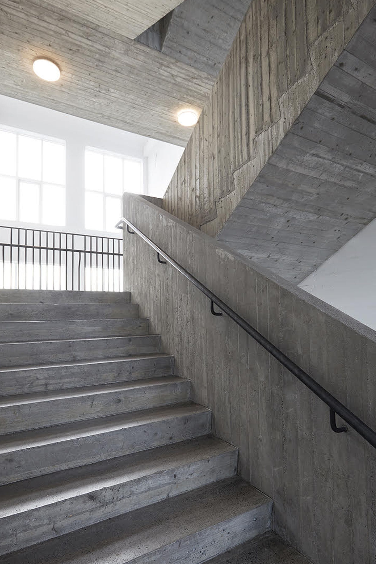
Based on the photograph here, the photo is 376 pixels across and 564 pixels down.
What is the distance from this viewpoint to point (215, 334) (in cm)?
229

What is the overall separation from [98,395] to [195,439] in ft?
2.14

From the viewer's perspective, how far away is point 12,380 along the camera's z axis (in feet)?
7.13

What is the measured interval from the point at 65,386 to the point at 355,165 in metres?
2.69

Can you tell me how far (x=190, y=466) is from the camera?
72.8 inches

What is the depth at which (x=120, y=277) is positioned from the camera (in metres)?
10.1

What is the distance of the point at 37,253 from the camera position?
9054 mm

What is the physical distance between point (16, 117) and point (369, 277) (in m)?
9.77

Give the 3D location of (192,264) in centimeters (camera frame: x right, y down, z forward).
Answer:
(3, -12, 258)

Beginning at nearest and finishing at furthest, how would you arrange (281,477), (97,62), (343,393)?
1. (343,393)
2. (281,477)
3. (97,62)

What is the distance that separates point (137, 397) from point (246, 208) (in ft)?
5.71

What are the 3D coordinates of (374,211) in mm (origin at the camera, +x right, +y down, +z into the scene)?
(1784, -679, 3419)

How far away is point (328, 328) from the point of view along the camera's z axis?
1496 millimetres

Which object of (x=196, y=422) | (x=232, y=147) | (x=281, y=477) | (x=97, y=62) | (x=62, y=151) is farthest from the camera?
(x=62, y=151)

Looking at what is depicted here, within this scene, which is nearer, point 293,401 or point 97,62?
point 293,401

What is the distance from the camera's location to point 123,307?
338 cm

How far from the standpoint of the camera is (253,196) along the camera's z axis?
289 centimetres

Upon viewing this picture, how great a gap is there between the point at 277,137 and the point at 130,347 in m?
1.91

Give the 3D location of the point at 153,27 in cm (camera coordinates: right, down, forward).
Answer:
(-36, -264, 376)

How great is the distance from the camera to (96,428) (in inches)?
77.5

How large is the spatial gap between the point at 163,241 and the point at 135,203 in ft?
3.19

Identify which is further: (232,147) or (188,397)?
(232,147)

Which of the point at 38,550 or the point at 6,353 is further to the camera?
the point at 6,353
